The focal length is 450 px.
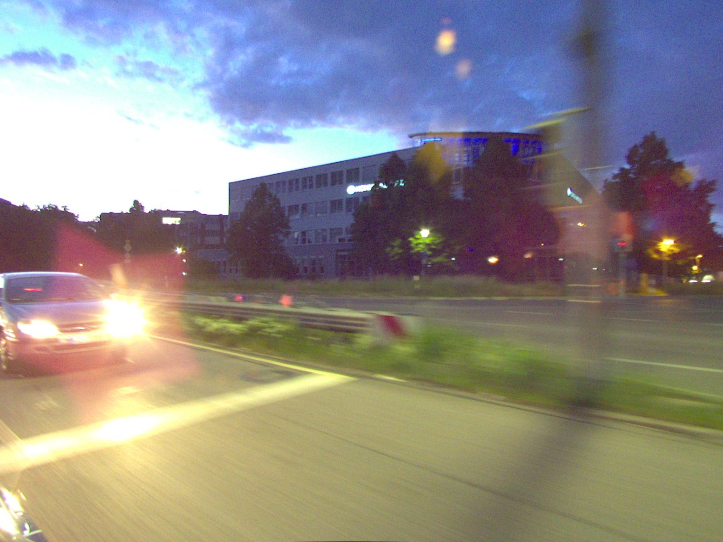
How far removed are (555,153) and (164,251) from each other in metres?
58.1

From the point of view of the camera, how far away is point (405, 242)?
34.3m

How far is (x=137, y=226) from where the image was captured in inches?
2679

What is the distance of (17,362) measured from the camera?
665cm

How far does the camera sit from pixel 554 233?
38.4 meters

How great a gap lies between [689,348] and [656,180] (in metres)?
35.2

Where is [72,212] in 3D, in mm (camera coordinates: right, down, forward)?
(-48572, -9480, 74818)

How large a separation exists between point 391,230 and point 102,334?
28.7 m

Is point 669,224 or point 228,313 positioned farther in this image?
point 669,224

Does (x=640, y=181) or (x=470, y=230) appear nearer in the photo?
(x=470, y=230)

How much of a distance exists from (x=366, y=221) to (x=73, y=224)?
57.9 metres

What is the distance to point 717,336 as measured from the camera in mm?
10068

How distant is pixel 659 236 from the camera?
3510cm

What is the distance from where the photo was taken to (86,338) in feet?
22.1

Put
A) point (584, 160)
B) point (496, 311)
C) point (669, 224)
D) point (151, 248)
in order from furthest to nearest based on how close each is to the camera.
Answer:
point (151, 248)
point (669, 224)
point (496, 311)
point (584, 160)

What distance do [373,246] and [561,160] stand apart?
34.9 metres

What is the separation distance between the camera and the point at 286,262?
49.1 m

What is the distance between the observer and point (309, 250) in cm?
5453

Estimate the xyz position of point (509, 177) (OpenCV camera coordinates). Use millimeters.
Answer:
(11294, -6938, 34554)

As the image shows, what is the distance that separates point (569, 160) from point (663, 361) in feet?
13.2

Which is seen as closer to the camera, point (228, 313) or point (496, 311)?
point (228, 313)

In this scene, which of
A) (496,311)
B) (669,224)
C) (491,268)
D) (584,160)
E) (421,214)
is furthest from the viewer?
(491,268)

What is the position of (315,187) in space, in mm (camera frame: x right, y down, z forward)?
(-6273, -11025, 61184)
